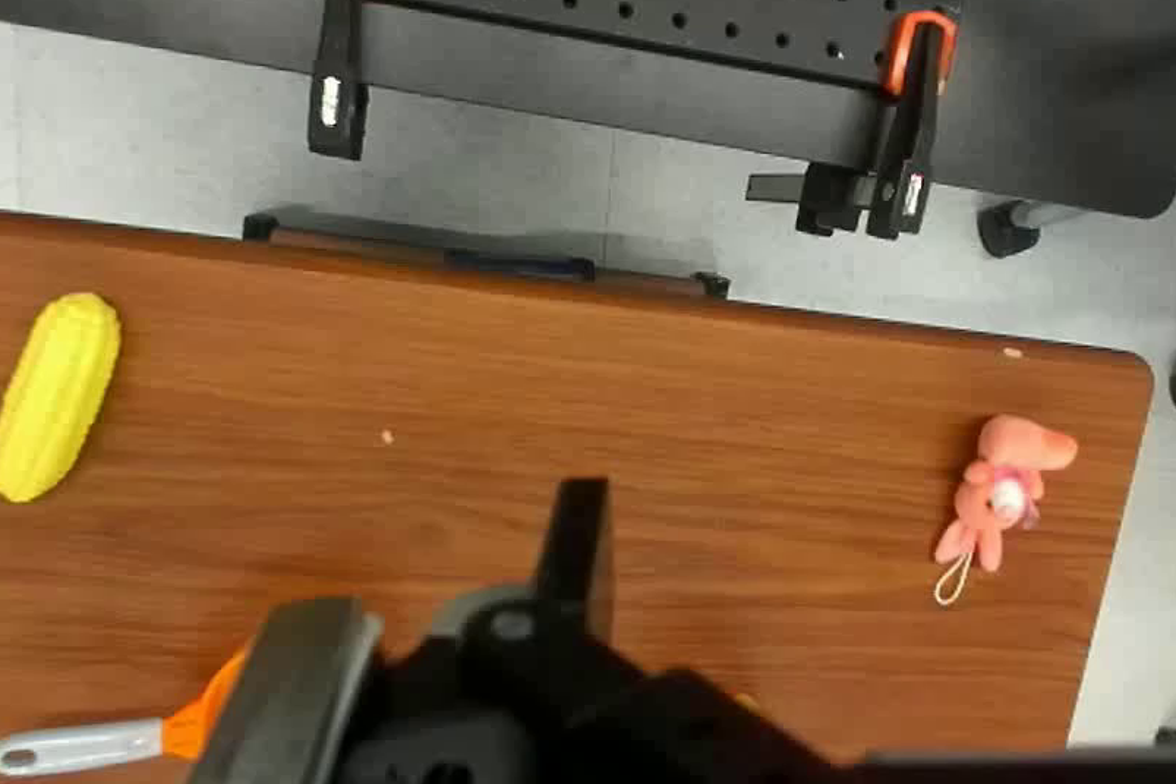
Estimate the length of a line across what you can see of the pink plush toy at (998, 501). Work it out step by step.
Actual size: about 11.4 cm
Edge pixels: (948, 603), (1038, 423)
Size in pixels = sqrt((1038 - 948)^2 + (603 - 423)^2) = 201 px
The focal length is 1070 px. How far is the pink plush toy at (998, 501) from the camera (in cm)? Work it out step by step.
Depth = focal length * actual size / size in pixels = 1070 * 11.4 / 201 = 60.7 cm
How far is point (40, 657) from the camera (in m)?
0.480
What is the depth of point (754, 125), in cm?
51.4
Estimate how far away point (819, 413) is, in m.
0.554
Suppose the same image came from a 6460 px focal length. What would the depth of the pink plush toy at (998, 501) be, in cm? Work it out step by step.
Depth = focal length * actual size / size in pixels = 6460 * 11.4 / 201 = 366.4 cm
